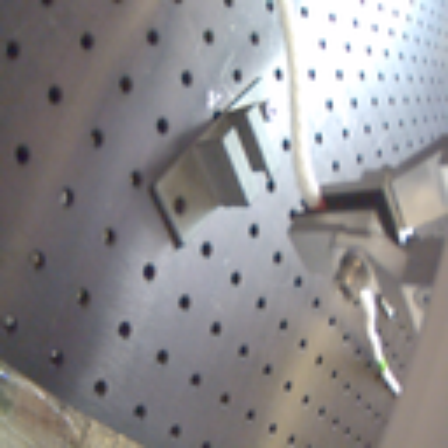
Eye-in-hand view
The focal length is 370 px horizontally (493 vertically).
the grey bracket near (225,166) real width: 0.04 m.
the grey bracket near (225,166) camera distance: 0.17 m.
